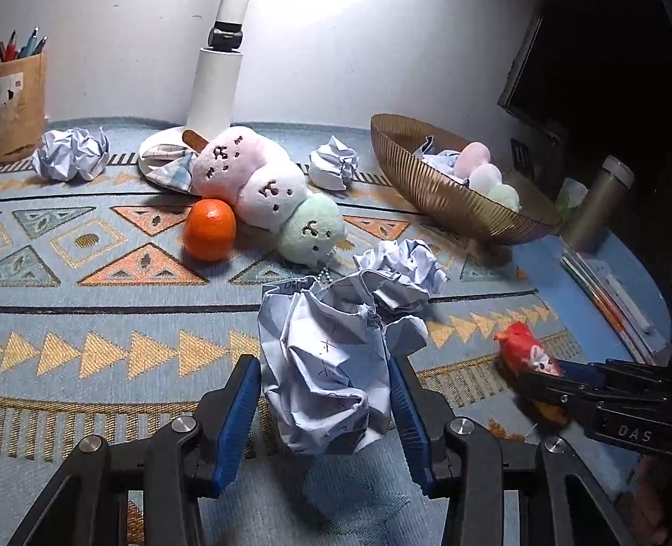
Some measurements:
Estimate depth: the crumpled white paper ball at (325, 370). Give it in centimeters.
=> ~10.7 cm
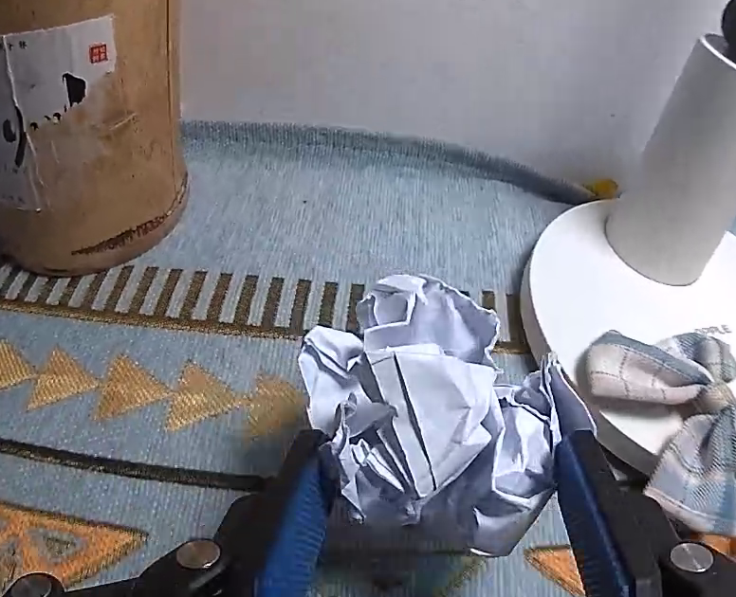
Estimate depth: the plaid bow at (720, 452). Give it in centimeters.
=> ~15.2 cm
